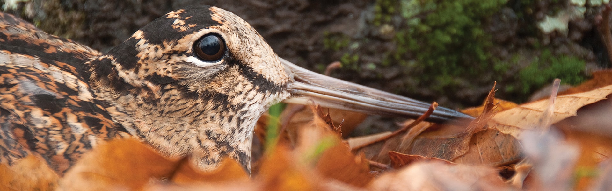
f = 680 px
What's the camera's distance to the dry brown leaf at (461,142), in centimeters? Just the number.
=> 24.9
